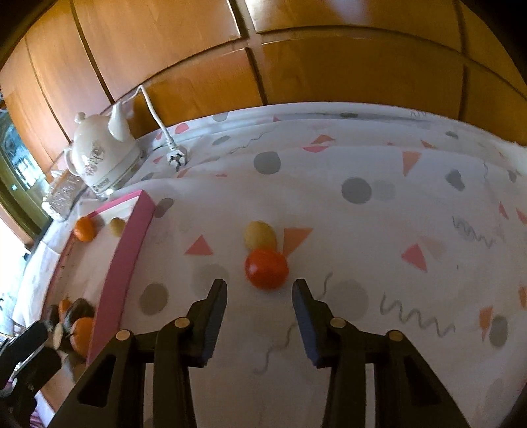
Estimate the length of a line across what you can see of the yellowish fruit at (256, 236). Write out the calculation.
Actual size ≈ 2.4 cm
Opposite edges: (244, 237), (276, 235)
Apparent size = √((276 - 244)² + (237 - 235)²) = 32 px
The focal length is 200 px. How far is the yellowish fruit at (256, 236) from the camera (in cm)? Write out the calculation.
Depth = focal length · actual size / apparent size = 200 · 2.4 / 32 = 15.0 cm
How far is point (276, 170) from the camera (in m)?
0.214
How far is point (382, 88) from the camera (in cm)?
22.3
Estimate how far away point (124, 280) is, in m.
0.164
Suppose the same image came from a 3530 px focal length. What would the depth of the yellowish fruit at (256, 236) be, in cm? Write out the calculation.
Depth = focal length · actual size / apparent size = 3530 · 2.4 / 32 = 264.8 cm
